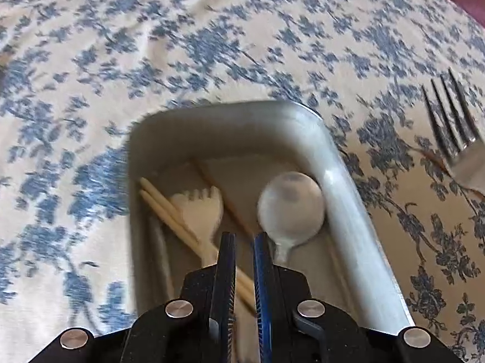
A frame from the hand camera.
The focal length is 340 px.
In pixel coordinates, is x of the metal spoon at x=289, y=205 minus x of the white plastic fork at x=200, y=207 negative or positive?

positive

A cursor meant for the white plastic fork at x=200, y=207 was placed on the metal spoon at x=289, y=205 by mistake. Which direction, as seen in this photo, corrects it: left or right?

left

